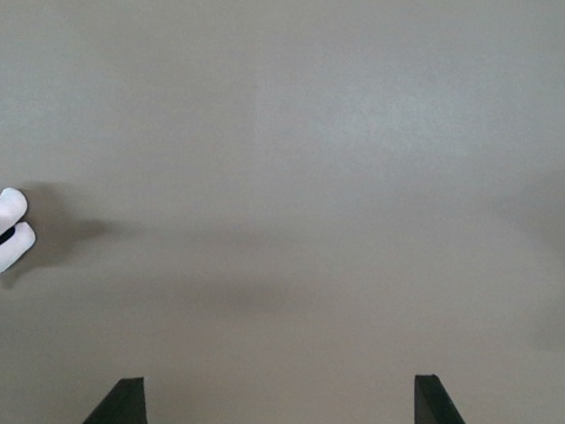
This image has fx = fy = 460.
**Question:** how far away is the table near (332, 239) from the camera in this shot
Answer in metres. Answer in JSON.
**Answer:** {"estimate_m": 0.655}

**Question:** From this vantage point, how far off is the surface at (124, 4)? Answer in metres. Answer in JSON.
**Answer:** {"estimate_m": 0.638}

**Question:** dist the surface at (526, 47) to the table near (332, 239)? Answer in metres. Answer in JSON.
**Answer:** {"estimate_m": 0.377}

**Question:** I'm wondering how far the surface at (310, 252) is from the surface at (525, 248). Answer in metres. Answer in JSON.
**Answer:** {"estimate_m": 0.312}

**Question:** How much is the distance from the surface at (281, 248) to the surface at (124, 4)? Answer in metres. Answer in JSON.
**Answer:** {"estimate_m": 0.400}

**Question:** How distant is the surface at (333, 67) from the surface at (291, 151)? Answer in metres. Answer in JSON.
**Answer:** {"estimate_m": 0.128}

**Question:** i need the depth for the surface at (310, 252)
Answer in metres. Answer in JSON.
**Answer:** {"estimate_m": 0.659}

**Question:** quick q: the surface at (526, 47) under 0.41m from the cam? Answer in JSON.
**Answer:** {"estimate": false}

